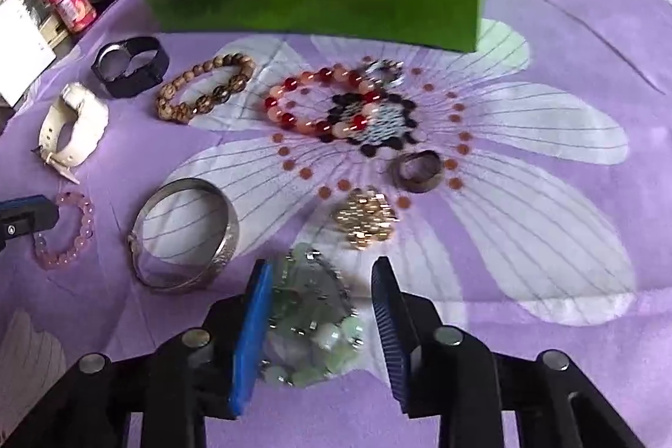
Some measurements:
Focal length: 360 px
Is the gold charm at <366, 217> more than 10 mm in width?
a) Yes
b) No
a
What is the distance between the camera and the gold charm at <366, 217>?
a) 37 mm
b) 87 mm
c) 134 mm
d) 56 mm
c
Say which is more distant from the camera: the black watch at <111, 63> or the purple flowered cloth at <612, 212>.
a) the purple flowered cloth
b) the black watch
b
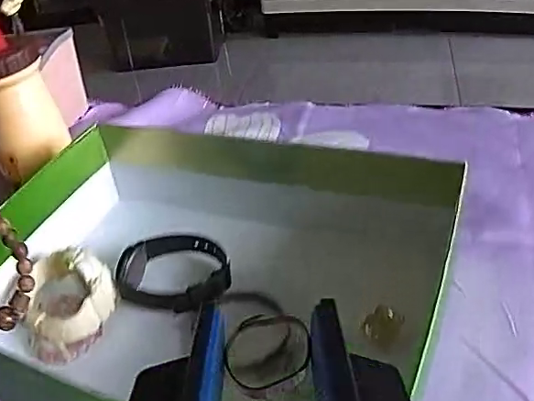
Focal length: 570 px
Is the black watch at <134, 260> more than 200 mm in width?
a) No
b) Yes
a
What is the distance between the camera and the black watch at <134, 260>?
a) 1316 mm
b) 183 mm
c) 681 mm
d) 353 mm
d
